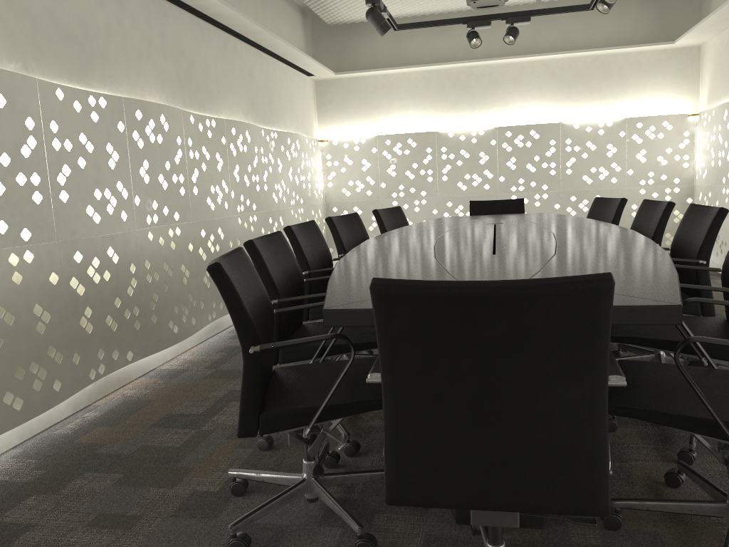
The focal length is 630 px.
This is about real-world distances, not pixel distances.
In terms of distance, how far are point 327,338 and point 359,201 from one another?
509cm

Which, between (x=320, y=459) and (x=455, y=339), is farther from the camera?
(x=320, y=459)

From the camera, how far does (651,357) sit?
284 cm

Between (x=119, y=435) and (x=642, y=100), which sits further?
(x=642, y=100)

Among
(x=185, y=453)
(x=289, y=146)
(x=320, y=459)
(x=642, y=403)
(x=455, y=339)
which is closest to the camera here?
(x=455, y=339)

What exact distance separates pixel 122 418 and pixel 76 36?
1.71 m

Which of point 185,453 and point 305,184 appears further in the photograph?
point 305,184

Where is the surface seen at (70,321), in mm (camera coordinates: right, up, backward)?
(-1242, -203, -2665)

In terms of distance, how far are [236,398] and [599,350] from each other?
80.6 inches

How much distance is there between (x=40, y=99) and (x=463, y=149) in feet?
14.5

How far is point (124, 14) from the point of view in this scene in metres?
3.22

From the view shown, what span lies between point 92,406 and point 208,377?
56 centimetres

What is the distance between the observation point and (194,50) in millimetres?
3963

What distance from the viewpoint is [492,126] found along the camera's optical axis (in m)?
6.31

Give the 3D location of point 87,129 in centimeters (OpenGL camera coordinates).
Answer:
(-124, 64, -282)

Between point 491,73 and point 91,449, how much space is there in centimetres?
521

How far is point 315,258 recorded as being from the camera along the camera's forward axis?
3.09m

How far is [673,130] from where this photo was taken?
5.84 m

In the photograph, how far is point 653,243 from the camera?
229 cm

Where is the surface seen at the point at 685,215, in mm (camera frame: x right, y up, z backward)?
(1479, 267, -2905)

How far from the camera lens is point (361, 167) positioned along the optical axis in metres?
6.50

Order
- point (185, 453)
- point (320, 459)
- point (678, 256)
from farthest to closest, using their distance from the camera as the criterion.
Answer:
point (678, 256), point (185, 453), point (320, 459)

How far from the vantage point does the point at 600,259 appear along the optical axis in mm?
1933
